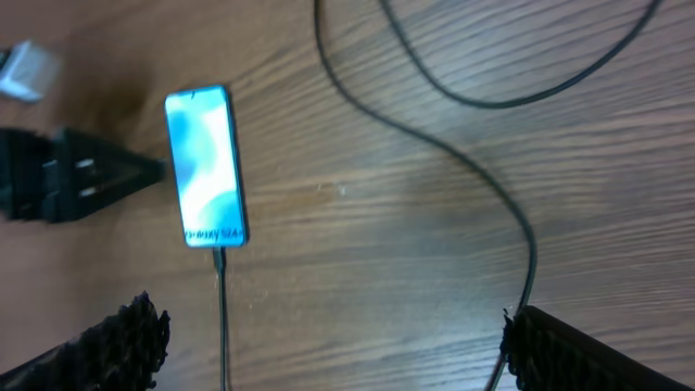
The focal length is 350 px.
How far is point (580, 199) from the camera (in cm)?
26.9
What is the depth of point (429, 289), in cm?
31.2
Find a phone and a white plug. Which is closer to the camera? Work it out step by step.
Phone: at (197, 108), depth: about 34.3 cm
White plug: at (29, 65), depth: about 26.1 cm
Depths: 26.1 < 34.3
Closer: white plug
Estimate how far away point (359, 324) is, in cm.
33.6
